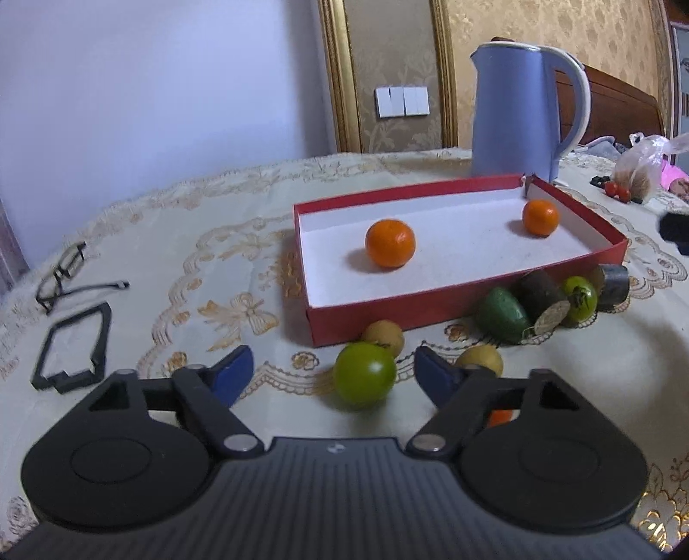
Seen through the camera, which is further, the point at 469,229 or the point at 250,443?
the point at 469,229

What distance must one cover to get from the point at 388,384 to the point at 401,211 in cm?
24.5

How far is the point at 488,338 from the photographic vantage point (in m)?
0.197

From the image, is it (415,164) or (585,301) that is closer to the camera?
(585,301)

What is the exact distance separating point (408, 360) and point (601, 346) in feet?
0.488

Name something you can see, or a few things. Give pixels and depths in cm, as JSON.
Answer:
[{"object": "counter", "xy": [172, 240], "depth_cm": 39.4}, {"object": "shallow red box", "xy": [430, 308], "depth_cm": 20.5}, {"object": "green round fruit", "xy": [364, 373], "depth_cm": 15.7}, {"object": "green oval fruit", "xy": [504, 315], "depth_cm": 18.5}]

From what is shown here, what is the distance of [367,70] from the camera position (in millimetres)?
780

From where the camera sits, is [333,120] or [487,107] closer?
[487,107]

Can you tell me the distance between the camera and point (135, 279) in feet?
1.052

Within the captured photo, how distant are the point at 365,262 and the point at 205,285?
15.4cm

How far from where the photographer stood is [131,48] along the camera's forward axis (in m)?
0.622

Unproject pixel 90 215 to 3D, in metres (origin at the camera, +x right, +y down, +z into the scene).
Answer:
(-0.804, -0.189, 0.816)

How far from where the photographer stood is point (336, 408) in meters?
0.170

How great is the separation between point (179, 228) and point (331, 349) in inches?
13.16

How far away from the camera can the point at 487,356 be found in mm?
157

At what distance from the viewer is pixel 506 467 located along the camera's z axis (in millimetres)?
48

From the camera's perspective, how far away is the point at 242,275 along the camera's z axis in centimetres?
29.9

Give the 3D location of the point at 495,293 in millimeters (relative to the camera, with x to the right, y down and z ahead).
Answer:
(105, 14, 194)
